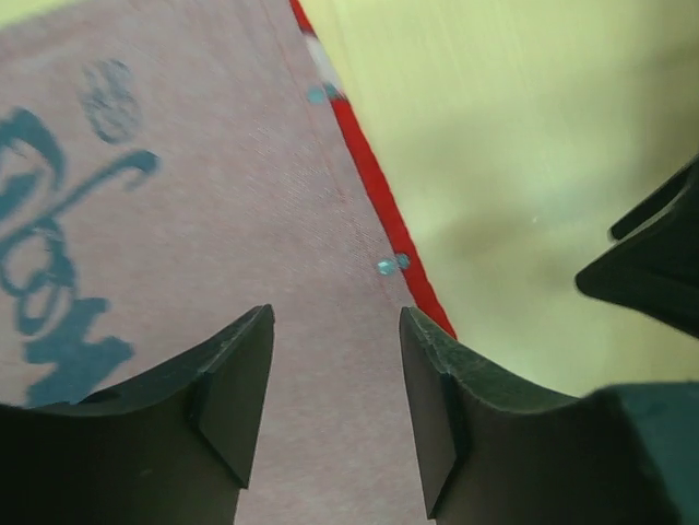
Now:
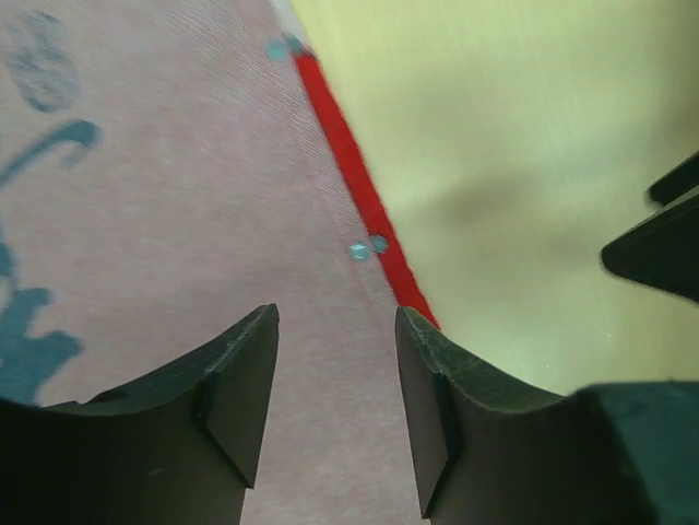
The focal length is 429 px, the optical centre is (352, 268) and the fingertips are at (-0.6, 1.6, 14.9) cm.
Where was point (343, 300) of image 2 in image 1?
[372, 309]
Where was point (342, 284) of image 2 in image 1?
[371, 296]
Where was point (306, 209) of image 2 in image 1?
[340, 230]
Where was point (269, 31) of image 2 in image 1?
[310, 79]
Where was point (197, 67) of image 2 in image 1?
[247, 107]
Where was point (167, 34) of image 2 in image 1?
[222, 80]
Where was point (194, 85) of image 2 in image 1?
[244, 123]
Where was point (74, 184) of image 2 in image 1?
[135, 205]
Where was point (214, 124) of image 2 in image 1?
[260, 156]
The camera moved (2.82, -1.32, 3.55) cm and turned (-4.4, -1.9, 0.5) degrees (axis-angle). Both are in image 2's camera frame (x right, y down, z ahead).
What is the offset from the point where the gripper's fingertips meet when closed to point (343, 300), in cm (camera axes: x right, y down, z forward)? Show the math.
Match in image 1: (372, 309)
Lens distortion: small
Corrected for the turn = (372, 309) rotated by (4.4, 1.9, -0.5) degrees = (386, 276)
Parallax in x = 386 - 343 = 43 px
Pixels from centre = 386 - 352 = 34 px
Depth = (focal length · move right - pixels from centre · move ahead) / parallax = (429 · 2.82 - 34 · 3.55) / 43 = (1209.78 - 120.7) / 43 = 1089.08 / 43 = 25.3 cm
Right of the camera = (x - centre x) · depth / focal length = (343 - 352) · 25.3 / 429 = -0.5 cm
Down from the camera = (y - centre y) · depth / focal length = (300 - 268) · 25.3 / 429 = 1.9 cm
From the fingertips = (right, down, depth) - fingertips = (-0.5, 1.9, 25.3) - (-0.6, 1.6, 14.9) = (0.1, 0.3, 10.4) cm
Between the fingers? no
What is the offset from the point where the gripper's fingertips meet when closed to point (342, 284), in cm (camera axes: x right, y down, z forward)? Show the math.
Match in image 1: (371, 296)
Lens distortion: small
Corrected for the turn = (371, 296) rotated by (4.4, 1.9, -0.5) degrees = (385, 263)
Parallax in x = 385 - 342 = 43 px
Pixels from centre = 385 - 352 = 33 px
Depth = (focal length · move right - pixels from centre · move ahead) / parallax = (429 · 2.82 - 33 · 3.55) / 43 = (1209.78 - 117.15) / 43 = 1092.63 / 43 = 25.4 cm
Right of the camera = (x - centre x) · depth / focal length = (342 - 352) · 25.4 / 429 = -0.6 cm
Down from the camera = (y - centre y) · depth / focal length = (284 - 268) · 25.4 / 429 = 0.9 cm
From the fingertips = (right, down, depth) - fingertips = (-0.6, 0.9, 25.4) - (-0.6, 1.6, 14.9) = (0.0, -0.7, 10.5) cm
Between the fingers? no
